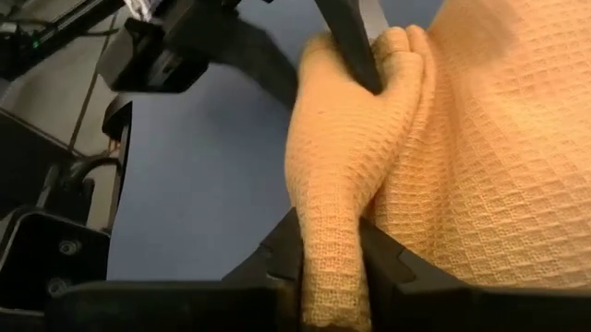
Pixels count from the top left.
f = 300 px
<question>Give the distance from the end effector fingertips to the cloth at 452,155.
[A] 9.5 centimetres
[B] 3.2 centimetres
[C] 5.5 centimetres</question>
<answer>C</answer>
